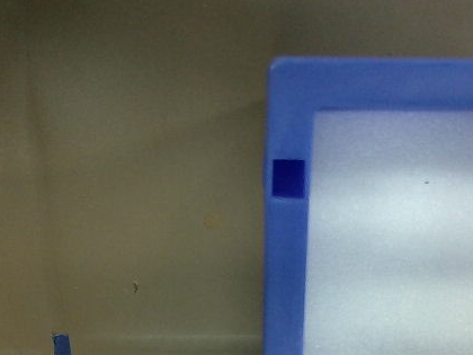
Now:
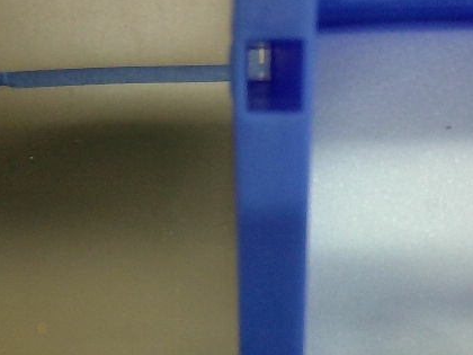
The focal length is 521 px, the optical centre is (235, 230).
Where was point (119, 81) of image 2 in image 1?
out of view
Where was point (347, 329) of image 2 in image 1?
out of view
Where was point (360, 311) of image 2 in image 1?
out of view
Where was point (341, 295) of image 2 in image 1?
out of view
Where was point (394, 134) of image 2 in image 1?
out of view
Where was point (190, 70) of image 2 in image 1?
out of view
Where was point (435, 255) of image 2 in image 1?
out of view
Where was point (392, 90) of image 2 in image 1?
out of view
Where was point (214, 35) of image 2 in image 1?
out of view
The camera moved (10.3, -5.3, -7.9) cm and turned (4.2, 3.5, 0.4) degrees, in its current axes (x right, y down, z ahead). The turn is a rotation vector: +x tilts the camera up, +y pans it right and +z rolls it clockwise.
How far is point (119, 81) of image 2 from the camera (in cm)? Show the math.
Match in image 1: out of view, so can't triangulate
Depth by eye ~ 31.8 cm
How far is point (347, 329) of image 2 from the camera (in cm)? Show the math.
Match in image 1: out of view, so can't triangulate
Depth by eye ~ 35.1 cm
